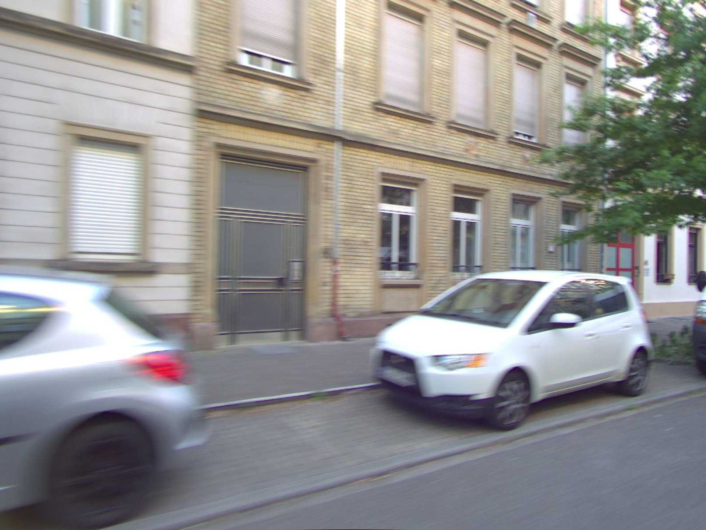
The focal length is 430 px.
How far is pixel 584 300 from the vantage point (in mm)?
5343

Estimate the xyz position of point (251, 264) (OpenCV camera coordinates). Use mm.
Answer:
(-1901, -6, 8170)

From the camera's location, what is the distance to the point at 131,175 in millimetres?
7066

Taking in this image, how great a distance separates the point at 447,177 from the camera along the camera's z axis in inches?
406

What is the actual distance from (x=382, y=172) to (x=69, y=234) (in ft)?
19.1

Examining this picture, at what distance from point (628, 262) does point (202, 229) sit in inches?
555

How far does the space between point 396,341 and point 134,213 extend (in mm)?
5005

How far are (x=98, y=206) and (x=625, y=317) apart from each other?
25.4ft

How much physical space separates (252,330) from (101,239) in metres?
2.89

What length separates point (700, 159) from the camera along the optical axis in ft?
25.9

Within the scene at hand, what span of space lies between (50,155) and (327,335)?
529 cm

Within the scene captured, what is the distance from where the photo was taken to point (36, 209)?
6.32m

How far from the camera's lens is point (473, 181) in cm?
1074

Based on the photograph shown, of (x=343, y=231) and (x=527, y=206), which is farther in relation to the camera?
(x=527, y=206)

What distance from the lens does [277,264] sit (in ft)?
27.6

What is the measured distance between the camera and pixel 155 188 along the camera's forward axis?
23.4ft

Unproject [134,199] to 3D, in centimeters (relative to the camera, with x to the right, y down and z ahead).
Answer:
(-356, -102, 710)

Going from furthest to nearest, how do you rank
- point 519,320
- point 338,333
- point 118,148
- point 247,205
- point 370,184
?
point 370,184, point 338,333, point 247,205, point 118,148, point 519,320

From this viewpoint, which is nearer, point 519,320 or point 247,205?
point 519,320

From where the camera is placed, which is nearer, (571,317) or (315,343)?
(571,317)

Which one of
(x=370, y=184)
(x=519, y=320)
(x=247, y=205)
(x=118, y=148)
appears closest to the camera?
(x=519, y=320)

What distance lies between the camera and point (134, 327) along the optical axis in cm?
281

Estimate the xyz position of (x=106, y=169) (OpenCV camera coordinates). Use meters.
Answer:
(-3.92, -1.45, 6.93)
